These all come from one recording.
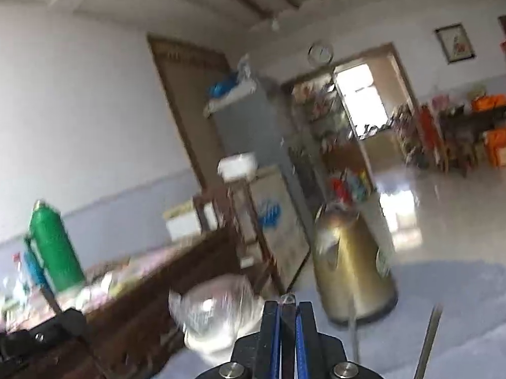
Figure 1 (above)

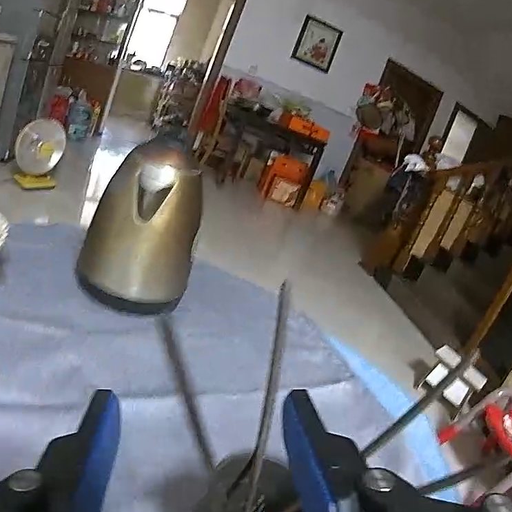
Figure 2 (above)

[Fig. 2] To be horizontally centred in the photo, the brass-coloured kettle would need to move right.
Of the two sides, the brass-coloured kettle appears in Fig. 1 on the right.
